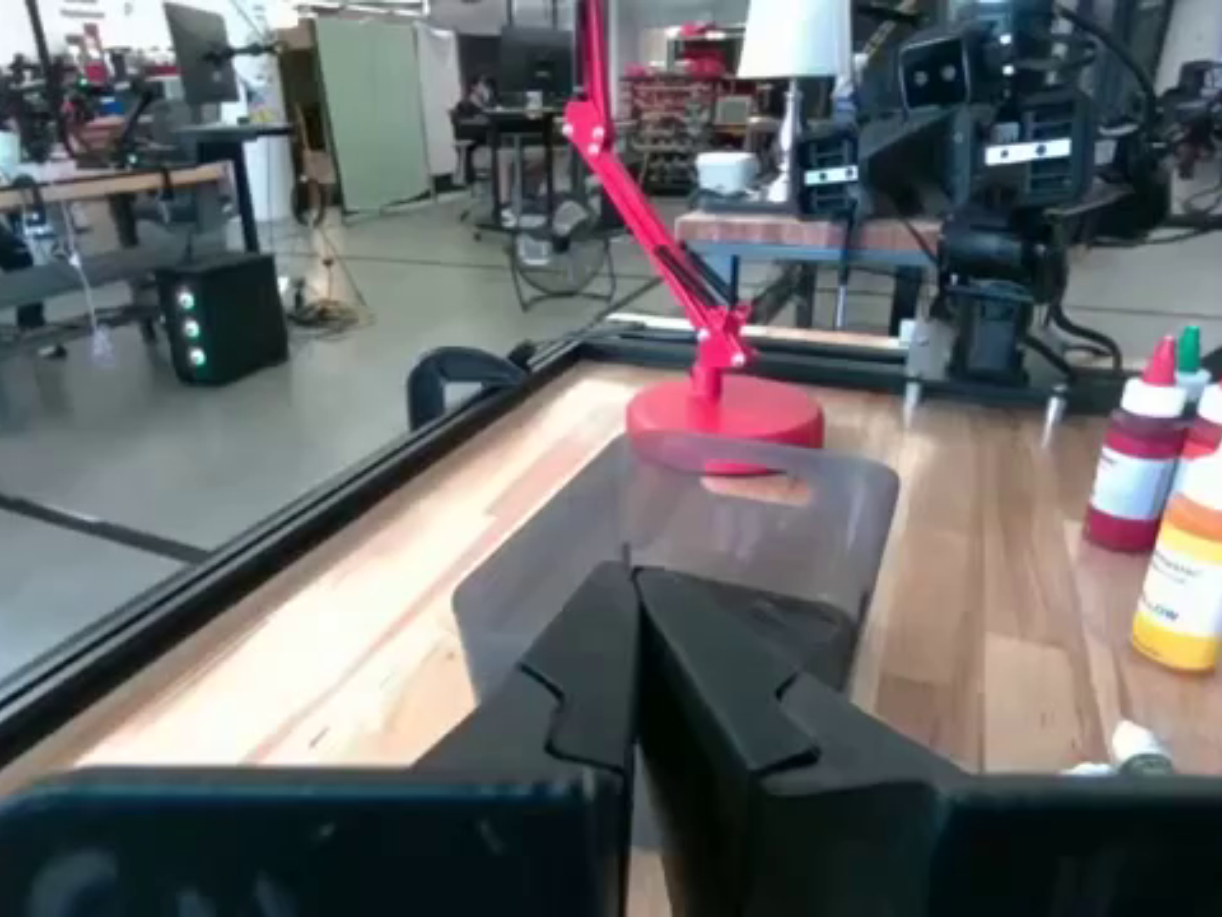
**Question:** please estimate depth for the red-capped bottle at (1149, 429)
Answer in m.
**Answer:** Somewhere near 0.436 m.

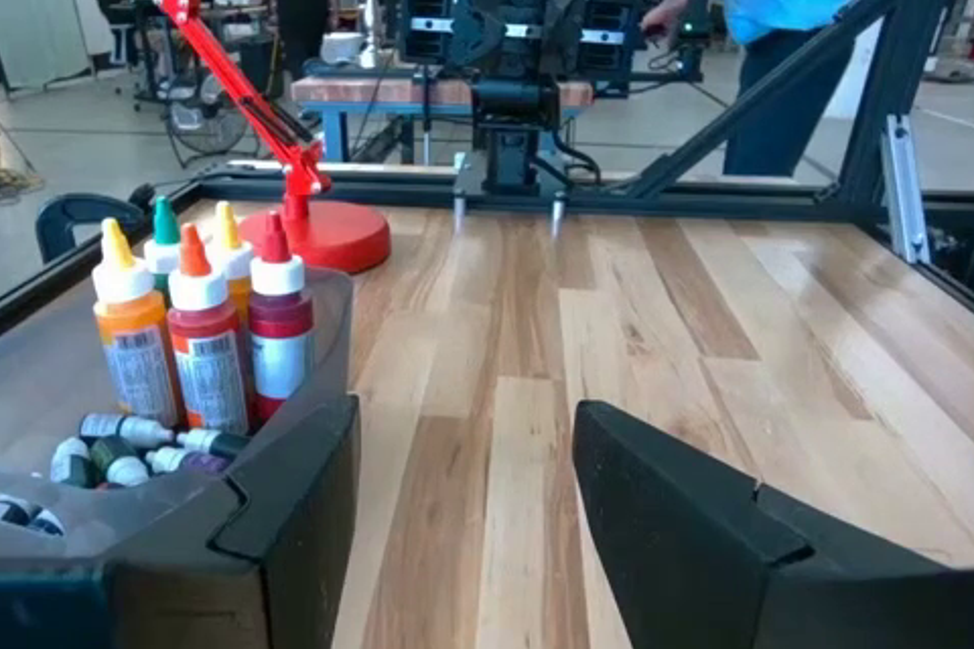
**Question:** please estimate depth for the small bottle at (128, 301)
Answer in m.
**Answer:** Somewhere near 0.339 m.

